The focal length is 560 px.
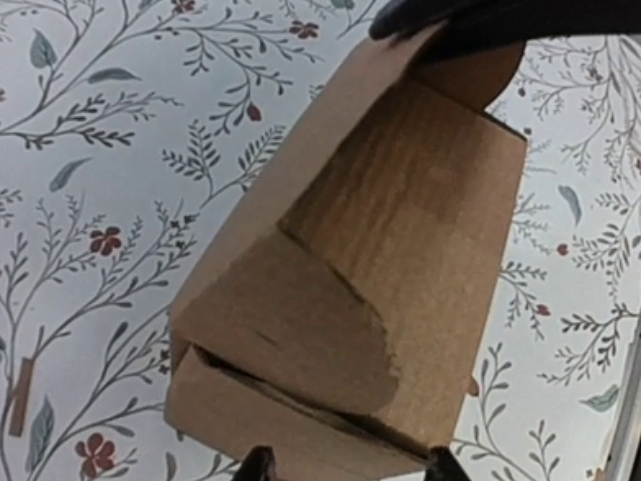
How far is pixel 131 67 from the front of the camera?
27.3 centimetres

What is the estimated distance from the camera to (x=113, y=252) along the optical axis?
0.729ft

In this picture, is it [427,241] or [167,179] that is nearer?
[427,241]

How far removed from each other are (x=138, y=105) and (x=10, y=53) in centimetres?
8.3

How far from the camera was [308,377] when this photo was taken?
11.2 centimetres

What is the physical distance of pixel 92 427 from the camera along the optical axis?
187 mm

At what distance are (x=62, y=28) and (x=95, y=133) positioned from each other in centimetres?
8.1

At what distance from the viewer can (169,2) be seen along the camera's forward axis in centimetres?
30.5

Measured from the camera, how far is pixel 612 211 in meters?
0.32

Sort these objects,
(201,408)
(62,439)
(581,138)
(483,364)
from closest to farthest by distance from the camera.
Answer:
(201,408)
(62,439)
(483,364)
(581,138)

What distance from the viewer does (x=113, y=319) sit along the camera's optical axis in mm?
209

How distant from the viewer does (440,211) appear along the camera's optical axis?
0.468ft

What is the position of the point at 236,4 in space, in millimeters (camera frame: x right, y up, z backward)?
(-53, 144, -318)

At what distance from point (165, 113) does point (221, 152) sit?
3.6 centimetres

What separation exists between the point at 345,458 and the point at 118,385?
0.10 meters

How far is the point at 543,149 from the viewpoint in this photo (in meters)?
0.32

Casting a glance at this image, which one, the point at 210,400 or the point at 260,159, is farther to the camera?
the point at 260,159

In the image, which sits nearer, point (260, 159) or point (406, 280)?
point (406, 280)

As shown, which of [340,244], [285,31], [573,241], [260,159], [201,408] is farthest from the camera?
[285,31]

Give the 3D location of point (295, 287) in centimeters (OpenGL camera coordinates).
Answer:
(-0.4, -0.8, -9.1)

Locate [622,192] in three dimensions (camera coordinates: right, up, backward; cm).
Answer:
(19.7, 2.8, -32.7)

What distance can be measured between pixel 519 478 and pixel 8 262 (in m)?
0.23

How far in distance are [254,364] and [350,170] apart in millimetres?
53
